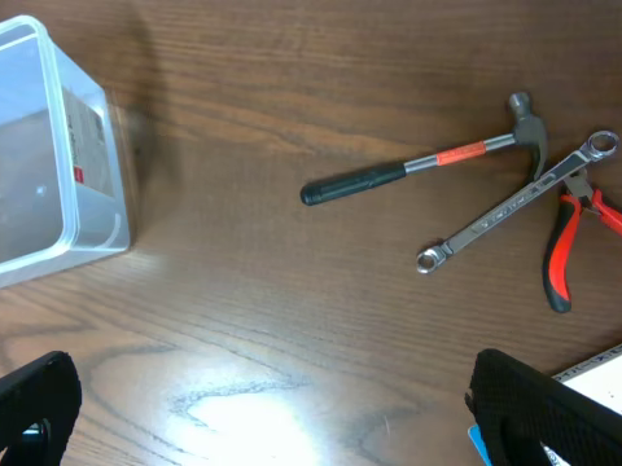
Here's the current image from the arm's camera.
Query: Along the gripper's axis, how far is the white label at (x=91, y=159) ahead of the jaws?
Result: 9.5in.
Query: pointing line of jaws within 2in of the white label at (x=91, y=159)
True or false?
Result: False.
Query: I need to line up with the hammer at (x=320, y=192). How far sideways?
Result: 1.6in to the right.
Query: Distance between end-effector fingertips and the pliers at (x=579, y=198)?
Result: 11.8in.
Query: Determine the axial distance between the fingertips and the hammer at (x=320, y=192).
Result: 9.7in.
